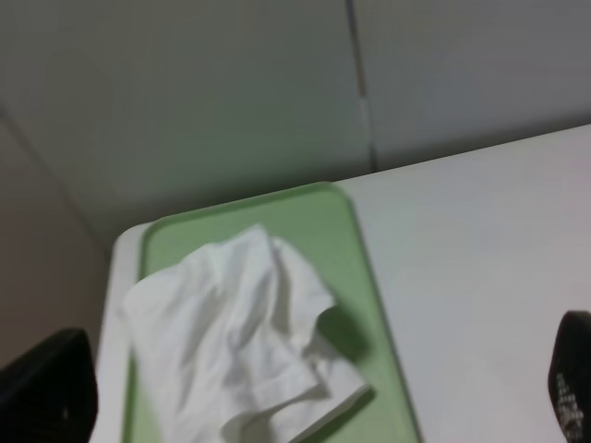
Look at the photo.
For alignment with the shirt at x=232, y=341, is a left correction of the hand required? yes
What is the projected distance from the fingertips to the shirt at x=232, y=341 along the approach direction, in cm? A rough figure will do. 28
